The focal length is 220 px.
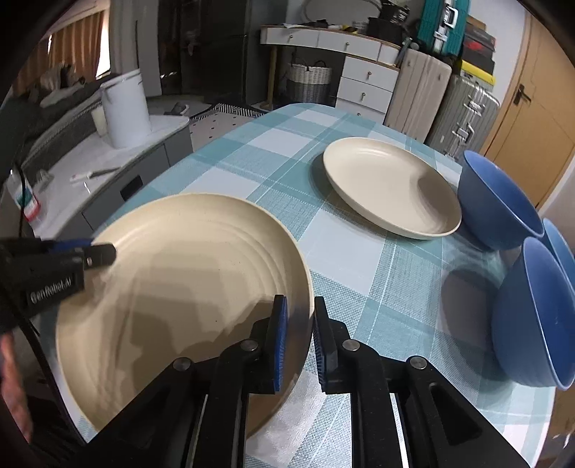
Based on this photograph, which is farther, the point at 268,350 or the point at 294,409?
the point at 294,409

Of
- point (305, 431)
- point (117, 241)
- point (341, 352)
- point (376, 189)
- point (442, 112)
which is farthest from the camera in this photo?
point (442, 112)

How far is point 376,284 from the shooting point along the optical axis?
178 mm

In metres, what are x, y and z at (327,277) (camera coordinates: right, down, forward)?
(0.025, 0.022, 0.177)

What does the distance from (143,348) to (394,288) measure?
0.20 metres

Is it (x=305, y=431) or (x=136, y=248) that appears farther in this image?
(x=136, y=248)

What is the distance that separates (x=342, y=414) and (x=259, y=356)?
95 millimetres

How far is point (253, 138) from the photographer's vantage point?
0.981 feet

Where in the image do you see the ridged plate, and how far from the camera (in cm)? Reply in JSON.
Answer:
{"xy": [173, 288], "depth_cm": 14.5}

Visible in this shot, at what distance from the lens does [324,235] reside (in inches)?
7.97

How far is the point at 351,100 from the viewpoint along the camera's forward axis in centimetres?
115.3

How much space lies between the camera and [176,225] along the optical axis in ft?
0.56

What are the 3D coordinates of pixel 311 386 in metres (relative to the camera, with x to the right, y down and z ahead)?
(0.010, 0.091, 0.127)

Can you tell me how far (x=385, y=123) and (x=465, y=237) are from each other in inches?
49.78

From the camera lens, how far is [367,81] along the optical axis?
101.2cm

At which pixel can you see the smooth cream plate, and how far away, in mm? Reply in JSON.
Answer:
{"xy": [388, 187], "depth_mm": 263}

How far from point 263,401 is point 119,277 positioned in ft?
0.48

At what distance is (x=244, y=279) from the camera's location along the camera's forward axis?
0.15 meters

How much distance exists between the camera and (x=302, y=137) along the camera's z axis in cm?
31.6
